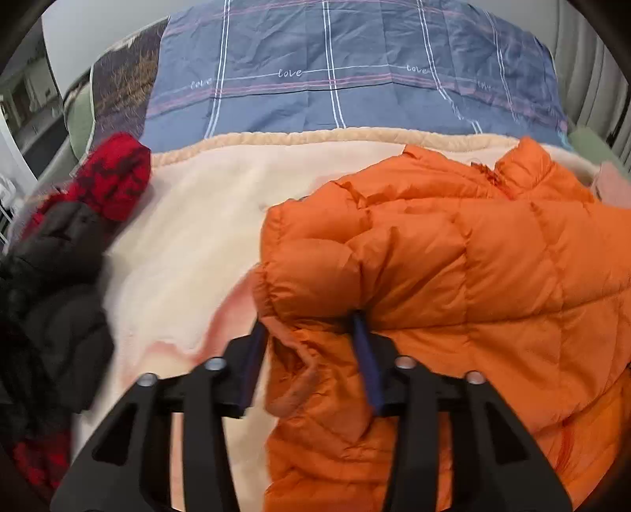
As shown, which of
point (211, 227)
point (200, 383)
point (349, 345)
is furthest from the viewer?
point (211, 227)

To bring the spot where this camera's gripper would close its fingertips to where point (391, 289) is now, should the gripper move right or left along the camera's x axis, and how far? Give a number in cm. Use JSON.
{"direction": "right", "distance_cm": 4.1}

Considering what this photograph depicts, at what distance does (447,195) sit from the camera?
0.166 meters

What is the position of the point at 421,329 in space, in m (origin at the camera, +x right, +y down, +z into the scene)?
(0.061, 0.041, 0.126)

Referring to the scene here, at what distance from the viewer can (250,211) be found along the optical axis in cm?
28.0

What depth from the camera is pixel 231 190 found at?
310mm

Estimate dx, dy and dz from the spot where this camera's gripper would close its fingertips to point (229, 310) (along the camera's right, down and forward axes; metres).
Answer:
(-0.065, 0.006, 0.046)

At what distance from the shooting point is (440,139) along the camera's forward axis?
0.380 m

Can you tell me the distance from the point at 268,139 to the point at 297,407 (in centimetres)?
41.8

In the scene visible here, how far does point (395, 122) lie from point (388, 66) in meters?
0.224

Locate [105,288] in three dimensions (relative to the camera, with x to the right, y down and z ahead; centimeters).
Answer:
(-25.3, 3.9, 21.5)

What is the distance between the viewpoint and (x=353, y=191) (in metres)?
0.171

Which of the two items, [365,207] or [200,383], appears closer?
[200,383]

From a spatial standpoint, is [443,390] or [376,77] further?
[376,77]

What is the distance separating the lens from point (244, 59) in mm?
492

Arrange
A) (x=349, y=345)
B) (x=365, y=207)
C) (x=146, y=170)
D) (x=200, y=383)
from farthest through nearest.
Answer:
(x=146, y=170), (x=365, y=207), (x=349, y=345), (x=200, y=383)

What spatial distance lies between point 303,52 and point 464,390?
75.5 centimetres

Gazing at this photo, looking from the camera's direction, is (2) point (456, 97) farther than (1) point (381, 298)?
Yes

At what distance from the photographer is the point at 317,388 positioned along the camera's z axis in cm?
9.9

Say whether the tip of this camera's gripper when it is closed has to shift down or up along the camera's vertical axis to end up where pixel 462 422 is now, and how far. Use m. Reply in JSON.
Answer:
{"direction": "down", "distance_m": 0.020}

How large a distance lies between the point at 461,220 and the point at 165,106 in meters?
0.732

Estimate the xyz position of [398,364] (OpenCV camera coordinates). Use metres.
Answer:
(0.030, 0.038, 0.077)

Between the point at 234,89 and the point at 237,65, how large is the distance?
0.093m

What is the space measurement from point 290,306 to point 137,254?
0.252 meters

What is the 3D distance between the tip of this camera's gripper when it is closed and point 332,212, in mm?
62

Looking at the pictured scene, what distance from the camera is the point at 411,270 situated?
0.119 metres

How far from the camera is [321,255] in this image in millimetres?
114
